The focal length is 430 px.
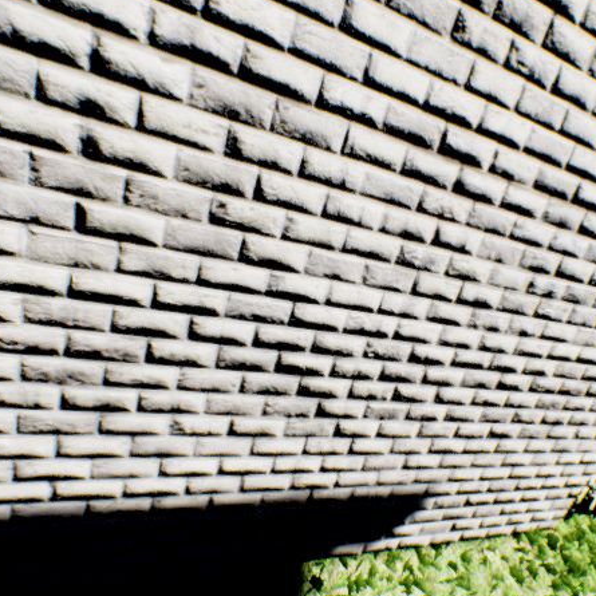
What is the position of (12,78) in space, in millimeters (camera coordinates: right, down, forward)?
(-745, -582, 1252)

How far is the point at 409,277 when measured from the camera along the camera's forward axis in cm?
182

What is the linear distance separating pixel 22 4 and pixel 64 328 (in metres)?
0.94

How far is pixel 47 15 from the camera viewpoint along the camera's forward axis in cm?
121

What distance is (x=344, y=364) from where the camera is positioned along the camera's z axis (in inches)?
76.5

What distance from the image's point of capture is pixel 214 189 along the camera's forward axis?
149 centimetres

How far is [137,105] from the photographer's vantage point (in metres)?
1.34

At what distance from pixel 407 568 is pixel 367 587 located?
1.08ft

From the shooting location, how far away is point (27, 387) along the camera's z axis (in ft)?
5.38

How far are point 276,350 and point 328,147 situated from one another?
0.83 metres

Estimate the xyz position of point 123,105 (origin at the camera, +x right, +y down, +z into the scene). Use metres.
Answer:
(-0.50, -0.56, 1.33)

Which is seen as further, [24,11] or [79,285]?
[79,285]

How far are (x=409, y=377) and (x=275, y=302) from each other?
2.70ft

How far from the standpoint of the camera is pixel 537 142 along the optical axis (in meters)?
1.68

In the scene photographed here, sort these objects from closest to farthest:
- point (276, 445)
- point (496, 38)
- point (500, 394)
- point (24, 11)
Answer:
point (24, 11), point (496, 38), point (276, 445), point (500, 394)

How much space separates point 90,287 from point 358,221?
97 cm

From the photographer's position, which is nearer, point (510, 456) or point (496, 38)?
point (496, 38)

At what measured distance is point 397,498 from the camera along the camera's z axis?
2.48m

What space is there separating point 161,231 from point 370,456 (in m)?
1.55

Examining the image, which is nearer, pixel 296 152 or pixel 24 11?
pixel 24 11

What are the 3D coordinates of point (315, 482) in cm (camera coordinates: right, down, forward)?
(10, 97, 223)

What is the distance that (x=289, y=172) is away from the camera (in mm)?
1515

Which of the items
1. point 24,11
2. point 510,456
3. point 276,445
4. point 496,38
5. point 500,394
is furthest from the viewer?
point 510,456
